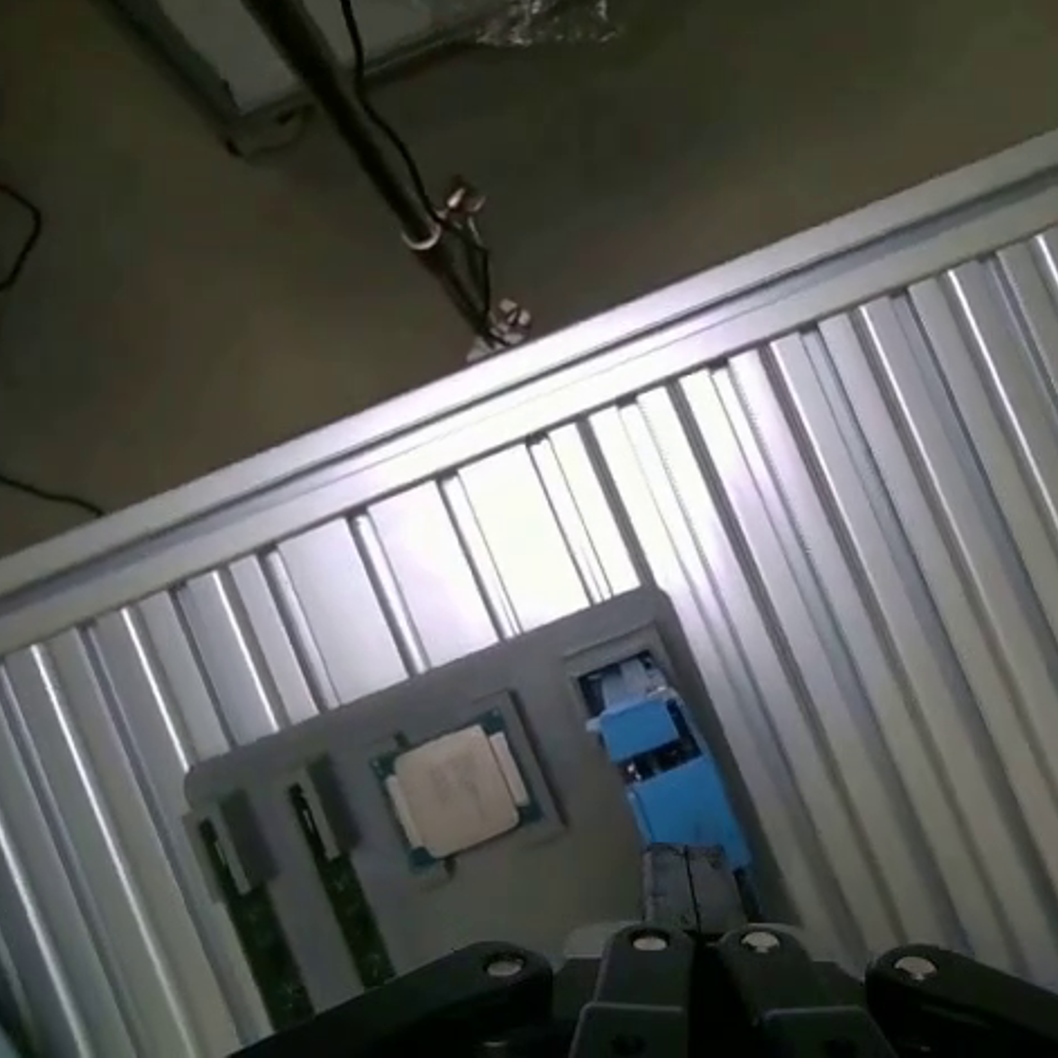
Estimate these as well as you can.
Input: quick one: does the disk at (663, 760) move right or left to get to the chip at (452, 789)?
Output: left
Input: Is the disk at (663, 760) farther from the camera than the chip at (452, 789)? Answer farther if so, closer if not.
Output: closer
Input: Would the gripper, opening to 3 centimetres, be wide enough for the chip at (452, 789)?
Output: no
